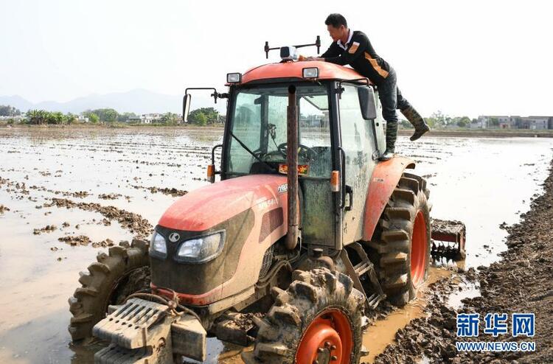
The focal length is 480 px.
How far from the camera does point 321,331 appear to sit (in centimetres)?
367

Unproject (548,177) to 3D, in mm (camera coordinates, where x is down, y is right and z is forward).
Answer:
(-149, 10002, 17797)

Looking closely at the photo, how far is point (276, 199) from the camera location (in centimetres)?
412

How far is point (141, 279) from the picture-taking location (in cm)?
454

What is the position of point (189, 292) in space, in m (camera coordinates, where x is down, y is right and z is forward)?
(0.79, -0.62, 3.44)

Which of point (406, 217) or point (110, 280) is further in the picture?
point (406, 217)

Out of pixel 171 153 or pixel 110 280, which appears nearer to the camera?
pixel 110 280

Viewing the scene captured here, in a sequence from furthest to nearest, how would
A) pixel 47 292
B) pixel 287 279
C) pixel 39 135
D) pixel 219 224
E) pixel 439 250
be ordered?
pixel 39 135
pixel 439 250
pixel 47 292
pixel 287 279
pixel 219 224

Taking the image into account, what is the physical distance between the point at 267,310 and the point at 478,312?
9.08ft

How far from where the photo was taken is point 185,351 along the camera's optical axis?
3211 mm

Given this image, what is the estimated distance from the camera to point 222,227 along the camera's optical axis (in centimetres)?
354

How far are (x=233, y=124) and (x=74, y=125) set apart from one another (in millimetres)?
68713

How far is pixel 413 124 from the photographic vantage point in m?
6.38

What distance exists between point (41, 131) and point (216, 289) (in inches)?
2086

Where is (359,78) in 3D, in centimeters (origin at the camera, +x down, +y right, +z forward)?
(-104, 83, 483)

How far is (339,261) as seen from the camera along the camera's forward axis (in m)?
4.67

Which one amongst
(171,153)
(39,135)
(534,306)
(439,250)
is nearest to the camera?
(534,306)

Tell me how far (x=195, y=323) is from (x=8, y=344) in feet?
9.10

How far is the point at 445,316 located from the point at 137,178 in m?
12.7

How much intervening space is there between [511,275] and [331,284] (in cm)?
393

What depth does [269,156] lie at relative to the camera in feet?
15.1

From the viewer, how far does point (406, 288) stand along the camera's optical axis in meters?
5.59

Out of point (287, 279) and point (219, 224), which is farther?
point (287, 279)
